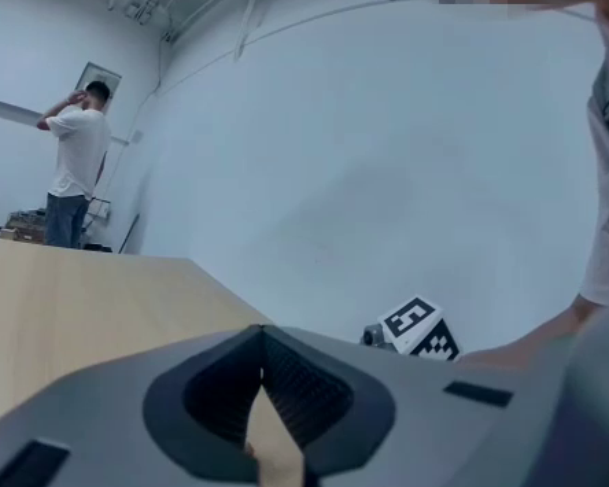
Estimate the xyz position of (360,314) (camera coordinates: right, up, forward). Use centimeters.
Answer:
(16.4, -20.7, 60.3)

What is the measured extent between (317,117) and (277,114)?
0.20 m

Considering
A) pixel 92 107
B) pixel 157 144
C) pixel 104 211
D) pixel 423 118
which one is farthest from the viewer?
pixel 104 211

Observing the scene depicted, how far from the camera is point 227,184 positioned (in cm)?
90.8

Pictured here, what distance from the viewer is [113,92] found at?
132.0cm

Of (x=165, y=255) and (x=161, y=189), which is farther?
(x=161, y=189)

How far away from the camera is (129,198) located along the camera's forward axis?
160.8 centimetres

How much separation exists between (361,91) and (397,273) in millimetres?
612

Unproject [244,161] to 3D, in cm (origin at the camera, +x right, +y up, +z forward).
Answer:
(-26.2, 37.5, 86.3)

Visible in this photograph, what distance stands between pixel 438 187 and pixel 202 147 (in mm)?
1166

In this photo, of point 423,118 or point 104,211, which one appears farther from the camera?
point 104,211

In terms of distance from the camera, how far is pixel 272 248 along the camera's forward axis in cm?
76.4

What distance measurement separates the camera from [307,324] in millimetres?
676

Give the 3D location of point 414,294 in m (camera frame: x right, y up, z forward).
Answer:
(0.296, -0.136, 0.542)

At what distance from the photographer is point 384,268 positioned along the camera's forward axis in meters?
0.58

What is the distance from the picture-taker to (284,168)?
2.496 ft

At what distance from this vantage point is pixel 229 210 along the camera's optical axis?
883mm

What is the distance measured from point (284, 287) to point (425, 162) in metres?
0.59

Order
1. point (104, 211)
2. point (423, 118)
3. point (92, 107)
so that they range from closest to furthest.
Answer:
point (423, 118)
point (92, 107)
point (104, 211)

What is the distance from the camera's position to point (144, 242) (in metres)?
1.32

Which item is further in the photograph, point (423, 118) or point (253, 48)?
point (253, 48)

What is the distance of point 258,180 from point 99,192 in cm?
232.5

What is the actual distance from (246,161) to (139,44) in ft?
8.49
